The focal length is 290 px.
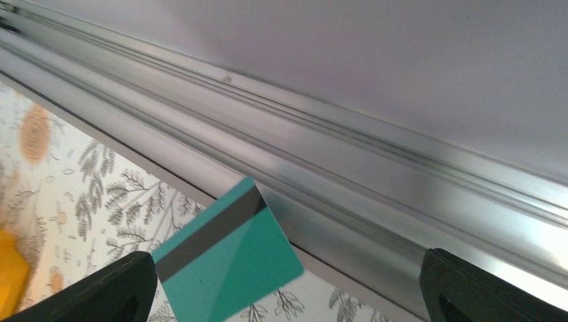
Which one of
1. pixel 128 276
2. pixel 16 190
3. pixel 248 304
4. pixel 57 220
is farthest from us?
pixel 16 190

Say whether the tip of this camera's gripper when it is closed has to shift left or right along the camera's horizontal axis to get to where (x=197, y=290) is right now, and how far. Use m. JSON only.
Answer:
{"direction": "left", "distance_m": 0.049}

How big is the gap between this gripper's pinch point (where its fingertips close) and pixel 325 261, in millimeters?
44

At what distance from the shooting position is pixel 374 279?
0.12 metres

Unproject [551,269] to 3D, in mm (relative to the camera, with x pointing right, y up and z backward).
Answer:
(113, -45, -121)

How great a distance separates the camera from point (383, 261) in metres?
0.12

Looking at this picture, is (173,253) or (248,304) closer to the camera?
(248,304)

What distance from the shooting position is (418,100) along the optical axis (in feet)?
0.50

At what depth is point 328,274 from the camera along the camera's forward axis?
0.13 meters

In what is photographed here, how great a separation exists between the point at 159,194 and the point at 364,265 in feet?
0.40

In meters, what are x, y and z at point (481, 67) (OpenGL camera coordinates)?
(0.097, 0.047, -0.141)

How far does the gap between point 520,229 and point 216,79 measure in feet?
0.65

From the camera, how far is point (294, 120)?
185mm

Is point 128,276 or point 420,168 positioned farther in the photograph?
point 420,168

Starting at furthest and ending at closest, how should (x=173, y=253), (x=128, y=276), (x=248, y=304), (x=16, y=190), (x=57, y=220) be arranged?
(x=16, y=190)
(x=57, y=220)
(x=173, y=253)
(x=248, y=304)
(x=128, y=276)

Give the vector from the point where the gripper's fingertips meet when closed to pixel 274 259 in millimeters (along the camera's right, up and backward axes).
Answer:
(-7, -12, -41)

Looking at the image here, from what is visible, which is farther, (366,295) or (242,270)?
(242,270)

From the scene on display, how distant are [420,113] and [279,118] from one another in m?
0.08

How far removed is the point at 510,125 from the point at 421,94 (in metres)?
0.04

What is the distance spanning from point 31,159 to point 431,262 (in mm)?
297

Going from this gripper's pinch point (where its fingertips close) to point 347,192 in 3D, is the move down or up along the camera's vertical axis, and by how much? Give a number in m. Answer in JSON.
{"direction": "up", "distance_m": 0.020}

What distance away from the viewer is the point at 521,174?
13.0 cm

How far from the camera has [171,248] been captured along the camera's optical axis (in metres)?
0.16

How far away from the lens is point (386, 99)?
16.1cm

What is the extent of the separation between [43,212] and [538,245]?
316 millimetres

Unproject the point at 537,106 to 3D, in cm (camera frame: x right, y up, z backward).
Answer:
(11.6, 2.6, -13.1)

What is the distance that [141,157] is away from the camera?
184 mm
